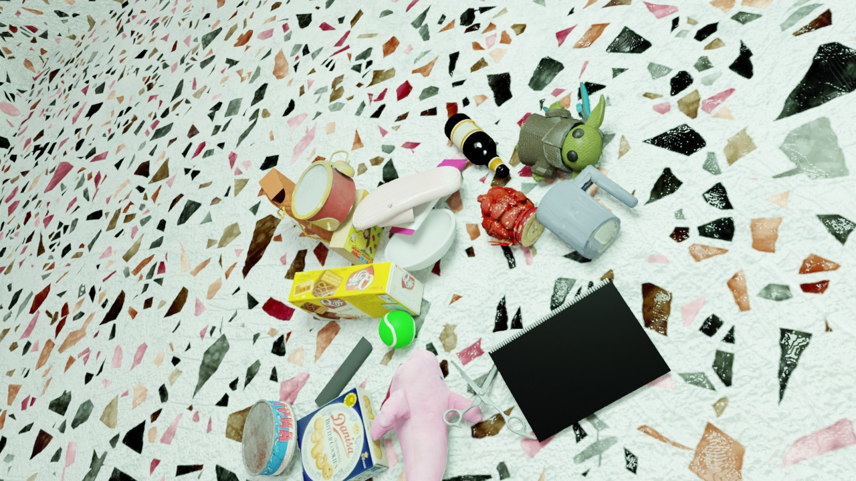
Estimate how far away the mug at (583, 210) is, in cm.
95.6
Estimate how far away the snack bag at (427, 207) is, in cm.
117.0
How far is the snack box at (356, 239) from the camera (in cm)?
120.6
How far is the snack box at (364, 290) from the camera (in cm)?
112.0
